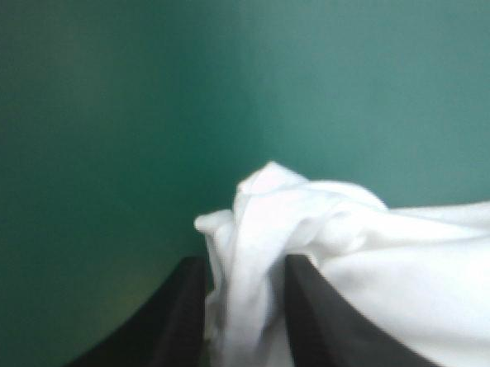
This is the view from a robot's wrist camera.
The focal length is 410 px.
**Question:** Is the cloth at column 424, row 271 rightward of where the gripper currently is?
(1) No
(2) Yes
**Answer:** 2

